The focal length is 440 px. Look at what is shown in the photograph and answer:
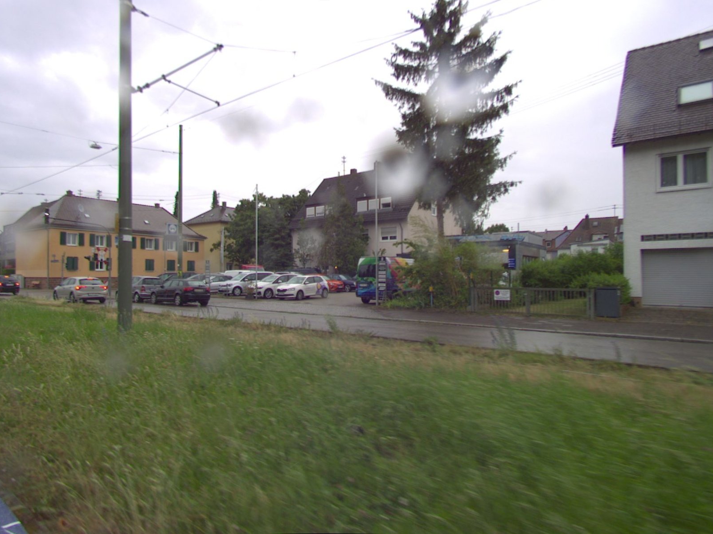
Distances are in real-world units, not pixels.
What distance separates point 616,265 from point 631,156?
4065 mm

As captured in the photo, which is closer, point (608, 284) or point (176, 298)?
point (608, 284)

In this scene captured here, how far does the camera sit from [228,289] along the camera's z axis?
2937cm

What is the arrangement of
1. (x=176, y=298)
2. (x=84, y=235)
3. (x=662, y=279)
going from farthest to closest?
(x=84, y=235) > (x=176, y=298) > (x=662, y=279)

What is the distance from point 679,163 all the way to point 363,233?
31460 mm

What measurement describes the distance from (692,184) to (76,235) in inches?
2115

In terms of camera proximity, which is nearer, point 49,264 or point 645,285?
point 645,285

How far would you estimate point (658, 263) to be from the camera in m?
17.4

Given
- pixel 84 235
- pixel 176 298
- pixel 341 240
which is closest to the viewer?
pixel 176 298

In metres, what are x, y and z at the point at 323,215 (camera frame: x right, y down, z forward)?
(-3.77, -5.73, 50.28)

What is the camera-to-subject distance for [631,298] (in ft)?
55.9

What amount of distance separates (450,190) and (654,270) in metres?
8.22

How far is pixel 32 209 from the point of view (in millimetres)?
75868

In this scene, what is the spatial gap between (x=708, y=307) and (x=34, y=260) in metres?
58.4

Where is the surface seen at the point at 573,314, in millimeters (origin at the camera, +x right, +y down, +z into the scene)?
(7548, 1629, 16093)

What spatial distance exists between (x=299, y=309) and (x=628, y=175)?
14664 millimetres

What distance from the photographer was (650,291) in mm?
17556

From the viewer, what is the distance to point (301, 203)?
5793 centimetres

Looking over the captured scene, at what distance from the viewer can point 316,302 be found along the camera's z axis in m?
25.7

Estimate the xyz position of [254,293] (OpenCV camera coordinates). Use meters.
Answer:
(-6.44, 1.65, 27.64)

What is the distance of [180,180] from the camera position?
1200 inches

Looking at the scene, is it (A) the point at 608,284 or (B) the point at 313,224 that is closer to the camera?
(A) the point at 608,284

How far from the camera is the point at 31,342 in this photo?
698 cm
